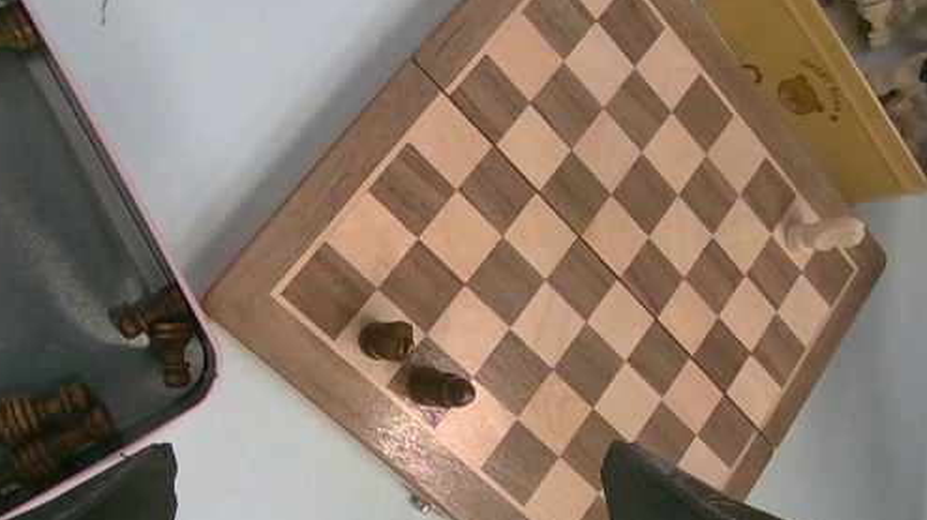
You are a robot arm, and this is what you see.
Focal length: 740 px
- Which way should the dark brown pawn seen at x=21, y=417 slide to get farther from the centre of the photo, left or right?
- left
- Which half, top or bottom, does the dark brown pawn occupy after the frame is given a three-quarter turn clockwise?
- bottom
